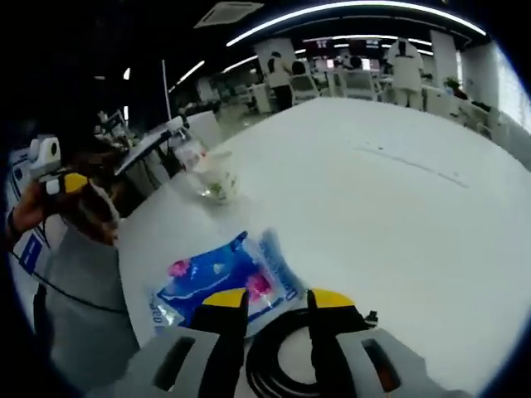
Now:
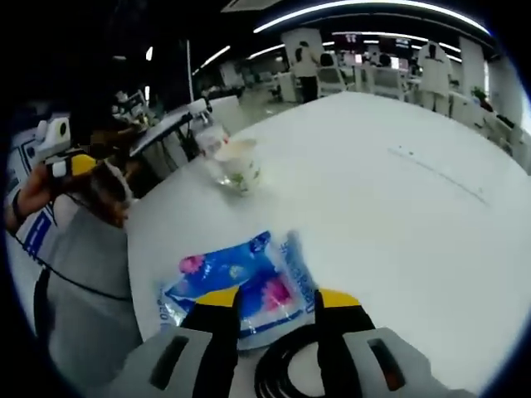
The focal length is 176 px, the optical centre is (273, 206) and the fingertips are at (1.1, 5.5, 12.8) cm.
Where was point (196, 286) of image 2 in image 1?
[184, 286]
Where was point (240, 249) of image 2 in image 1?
[222, 250]
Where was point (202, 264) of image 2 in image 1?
[189, 267]
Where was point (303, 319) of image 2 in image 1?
[284, 307]
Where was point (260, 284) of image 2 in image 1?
[243, 279]
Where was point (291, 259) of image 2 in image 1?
[269, 254]
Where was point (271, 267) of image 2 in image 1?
[249, 260]
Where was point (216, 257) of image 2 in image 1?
[201, 259]
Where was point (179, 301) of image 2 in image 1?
[170, 301]
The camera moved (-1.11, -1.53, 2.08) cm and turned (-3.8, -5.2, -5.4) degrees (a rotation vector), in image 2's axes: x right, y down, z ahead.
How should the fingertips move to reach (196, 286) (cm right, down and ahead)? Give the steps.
Same point in image 1: (184, 286)
Lens distortion: large, but it mostly cancels out here
Corrected for the turn = (184, 286) rotated by (3.8, 5.2, 5.4) degrees = (199, 262)
Disparity in y = 262 − 286 = -24 px
Pixels from centre = 262 − 206 = 56 px
Depth = (focal length × move down − pixels from centre × move ahead) ÷ disparity = (176 × (-1.53) − 56 × 2.08) ÷ (-24) = (-269.28 − 116.48) ÷ (-24) = -385.76 ÷ (-24) = 16.1 cm
Right of the camera ≈ -8.3 cm
Down from the camera ≈ 8.6 cm
From the fingertips = (right, down, depth) − fingertips = (-8.3, 8.6, 16.1) − (1.1, 5.5, 12.8) = (-9.4, 3.1, 3.3) cm
If I closed now, would that point be between the fingertips? no
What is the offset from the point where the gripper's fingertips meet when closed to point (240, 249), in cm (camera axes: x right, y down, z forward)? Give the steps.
Same point in image 1: (222, 250)
Lens distortion: small
Corrected for the turn = (222, 250) rotated by (3.8, 5.2, 5.4) degrees = (236, 233)
Disparity in y = 233 − 249 = -16 px
Pixels from centre = 233 − 206 = 27 px
Depth = (focal length × move down − pixels from centre × move ahead) ÷ disparity = (176 × (-1.53) − 27 × 2.08) ÷ (-16) = (-269.28 − 56.16) ÷ (-16) = -325.44 ÷ (-16) = 20.3 cm
Right of the camera ≈ -3.9 cm
Down from the camera ≈ 5.2 cm
From the fingertips = (right, down, depth) − fingertips = (-3.9, 5.2, 20.3) − (1.1, 5.5, 12.8) = (-5.0, -0.3, 7.5) cm
If I closed now, would that point be between the fingertips? no
